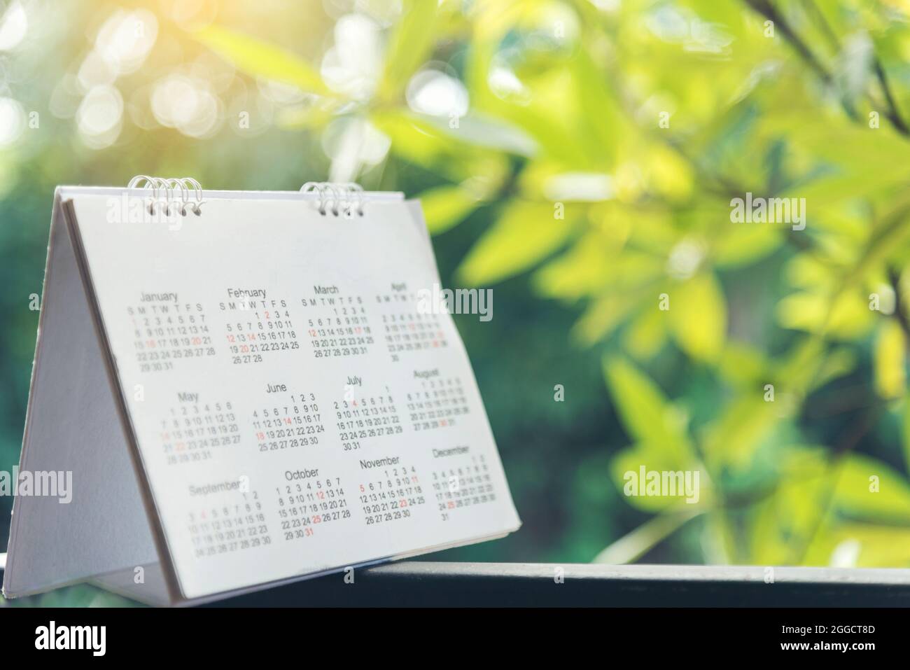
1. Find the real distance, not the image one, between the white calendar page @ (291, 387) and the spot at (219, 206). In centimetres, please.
Roughly 9.6 centimetres.
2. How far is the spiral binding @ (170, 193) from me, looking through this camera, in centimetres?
Depth: 63.2 centimetres.
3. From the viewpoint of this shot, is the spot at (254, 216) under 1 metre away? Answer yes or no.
Yes
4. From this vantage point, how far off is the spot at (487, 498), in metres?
The depth is 0.680 metres.
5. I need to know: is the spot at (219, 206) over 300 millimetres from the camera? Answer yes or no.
Yes
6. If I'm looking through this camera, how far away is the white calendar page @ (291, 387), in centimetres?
The white calendar page @ (291, 387) sits about 63.0 centimetres away.
